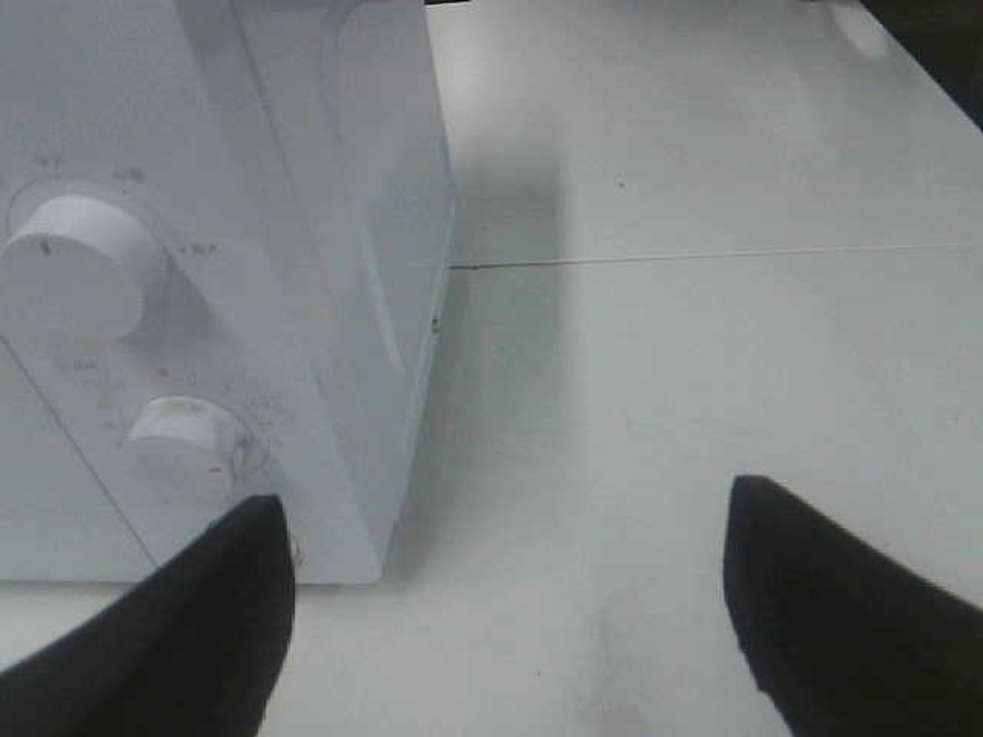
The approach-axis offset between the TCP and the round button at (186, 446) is 11.0cm.
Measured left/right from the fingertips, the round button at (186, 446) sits 9.1cm to the left.
